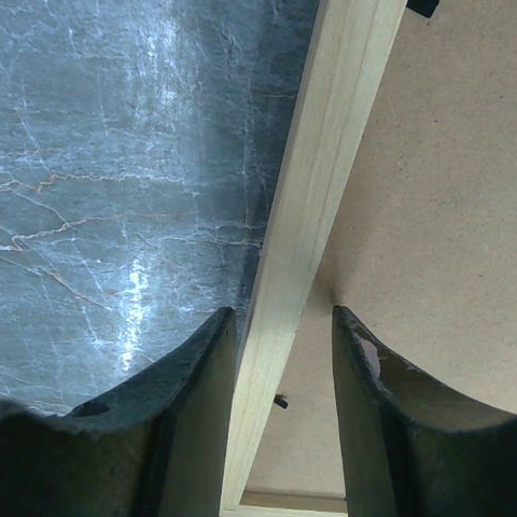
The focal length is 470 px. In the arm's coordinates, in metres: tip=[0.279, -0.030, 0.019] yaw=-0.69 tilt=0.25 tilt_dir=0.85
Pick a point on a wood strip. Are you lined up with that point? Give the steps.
Wood strip: pixel (355, 27)
Spot straight below the gripper: (282, 317)
Error right in the picture: about 0.017 m
Error up in the picture: about 0.085 m
Picture right, in the arm's axes = (cos(yaw), sin(yaw)) = (cos(-0.69), sin(-0.69)) = (0.771, -0.637)
Picture up, in the arm's axes = (-sin(yaw), cos(yaw)) = (0.637, 0.771)
Move = error right * picture right + error up * picture up = 0.017 * (0.771, -0.637) + 0.085 * (0.637, 0.771) = (0.067, 0.055) m
Goal = tip + move = (0.279, -0.030) + (0.067, 0.055) = (0.346, 0.025) m
Length of the move = sqrt(0.067^2 + 0.055^2) = 0.087 m
Lined up (within 0.02 m)? 0.087 >= 0.02, so no
